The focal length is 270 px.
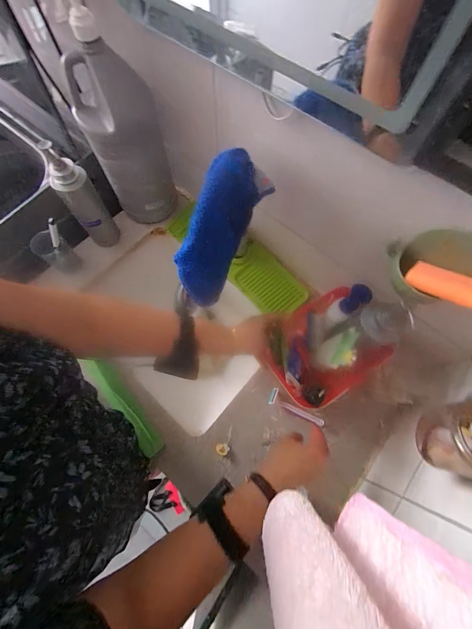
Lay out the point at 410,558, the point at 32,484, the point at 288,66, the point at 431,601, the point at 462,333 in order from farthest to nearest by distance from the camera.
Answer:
the point at 462,333, the point at 288,66, the point at 32,484, the point at 410,558, the point at 431,601

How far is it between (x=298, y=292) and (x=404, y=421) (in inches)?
12.93

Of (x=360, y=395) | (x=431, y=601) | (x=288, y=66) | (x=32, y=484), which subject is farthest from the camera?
(x=360, y=395)

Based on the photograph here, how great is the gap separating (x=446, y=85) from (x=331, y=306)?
32.5 centimetres

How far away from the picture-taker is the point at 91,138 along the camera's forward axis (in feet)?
1.58

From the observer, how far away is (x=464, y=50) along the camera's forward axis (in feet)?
0.67

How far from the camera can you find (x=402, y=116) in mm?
265

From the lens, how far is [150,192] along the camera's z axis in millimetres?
600

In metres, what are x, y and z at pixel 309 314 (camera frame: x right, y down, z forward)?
(0.142, 0.000, 0.518)

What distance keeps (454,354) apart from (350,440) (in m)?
0.24

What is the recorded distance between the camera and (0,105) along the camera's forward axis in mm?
681

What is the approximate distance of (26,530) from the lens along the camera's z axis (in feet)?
0.60

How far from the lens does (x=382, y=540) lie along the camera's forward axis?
0.612ft

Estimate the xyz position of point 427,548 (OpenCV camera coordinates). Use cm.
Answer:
(10.9, 13.3, 15.2)

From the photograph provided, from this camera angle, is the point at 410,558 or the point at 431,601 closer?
the point at 431,601

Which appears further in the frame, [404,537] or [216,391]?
[216,391]

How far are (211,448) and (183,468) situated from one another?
6.3 cm

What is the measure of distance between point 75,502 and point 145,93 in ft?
2.01

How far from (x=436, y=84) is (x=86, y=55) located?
18.63 inches

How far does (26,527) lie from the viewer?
18.6cm

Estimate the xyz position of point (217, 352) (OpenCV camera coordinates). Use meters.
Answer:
(-0.029, 0.060, 0.426)

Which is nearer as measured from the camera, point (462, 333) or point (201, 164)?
point (462, 333)

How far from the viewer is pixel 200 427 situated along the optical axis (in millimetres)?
529
